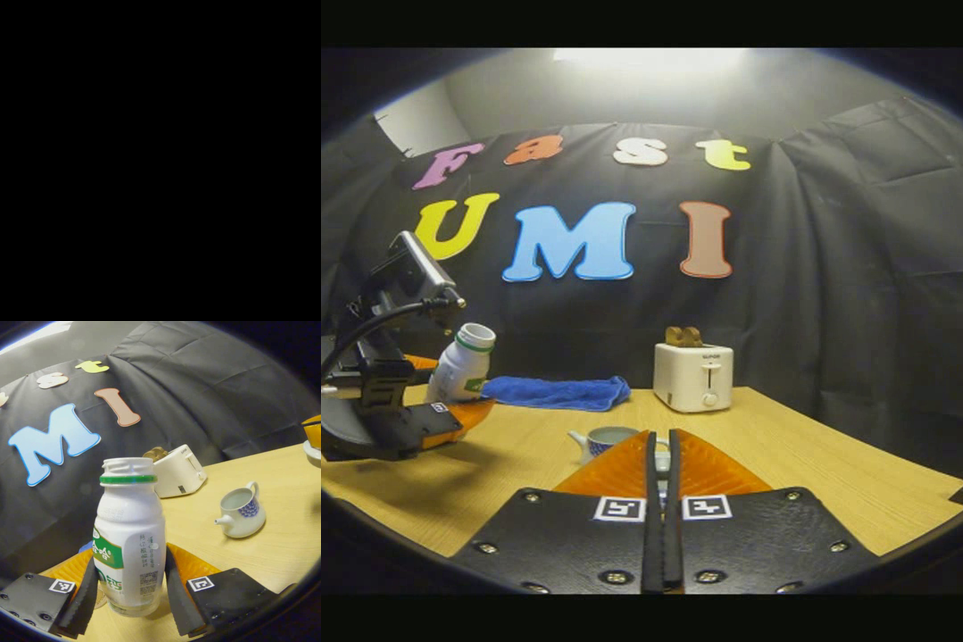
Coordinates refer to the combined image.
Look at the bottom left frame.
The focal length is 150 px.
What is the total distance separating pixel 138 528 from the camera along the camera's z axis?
82 mm

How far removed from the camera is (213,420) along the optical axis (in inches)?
26.57

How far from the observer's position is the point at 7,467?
0.325 m

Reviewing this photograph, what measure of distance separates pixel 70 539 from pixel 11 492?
0.343m

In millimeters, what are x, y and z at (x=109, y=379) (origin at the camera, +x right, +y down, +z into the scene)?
(-260, -708, 617)

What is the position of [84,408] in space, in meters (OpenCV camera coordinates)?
(-0.337, -0.404, 0.527)

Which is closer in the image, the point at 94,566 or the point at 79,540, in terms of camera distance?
the point at 94,566

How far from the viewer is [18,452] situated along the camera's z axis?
0.357m

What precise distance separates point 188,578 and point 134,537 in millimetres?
54

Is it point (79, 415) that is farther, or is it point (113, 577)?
point (79, 415)

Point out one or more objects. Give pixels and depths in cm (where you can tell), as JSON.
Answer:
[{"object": "open teapot", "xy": [239, 511], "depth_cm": 20.1}, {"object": "uncapped water bottle", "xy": [128, 534]}]

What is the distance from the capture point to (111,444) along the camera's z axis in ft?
1.866

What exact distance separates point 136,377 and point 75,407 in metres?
0.509

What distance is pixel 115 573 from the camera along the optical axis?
78 millimetres

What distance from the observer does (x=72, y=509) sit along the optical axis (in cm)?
45.8

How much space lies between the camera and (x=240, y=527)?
8.13 inches

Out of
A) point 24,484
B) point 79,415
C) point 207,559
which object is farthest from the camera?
point 79,415

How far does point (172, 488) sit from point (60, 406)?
670 mm
